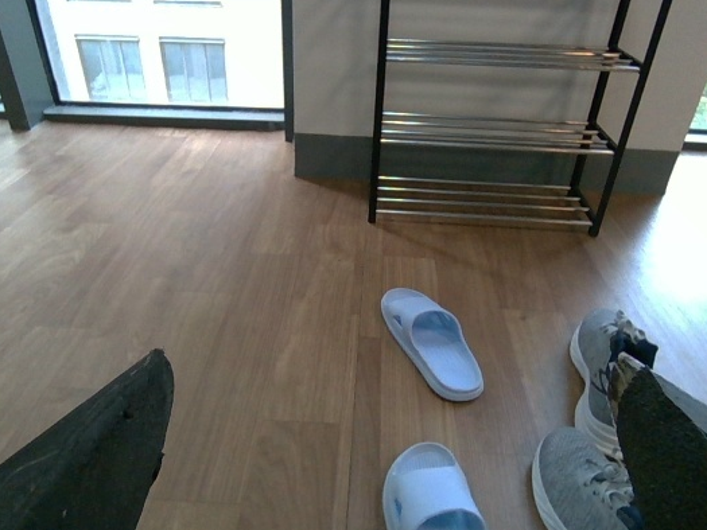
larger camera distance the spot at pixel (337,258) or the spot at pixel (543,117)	the spot at pixel (543,117)
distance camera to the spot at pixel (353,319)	35.5 in
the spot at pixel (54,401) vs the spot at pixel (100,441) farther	the spot at pixel (54,401)
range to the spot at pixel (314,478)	25.8 in
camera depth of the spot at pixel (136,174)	55.1 in
